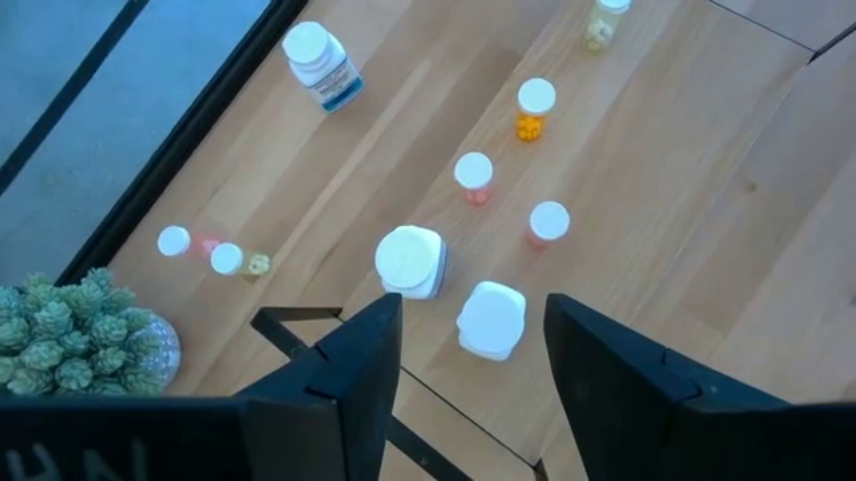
Which way, right or left, would the white cap near 537,94 travel in the picture if someone kicked it straight away from the green plant?
[A] left
[B] right
-> B
After rotating the image a quarter turn to the right, would the green plant sit above or below the white cap near 537,94?
[A] above
[B] below
-> A
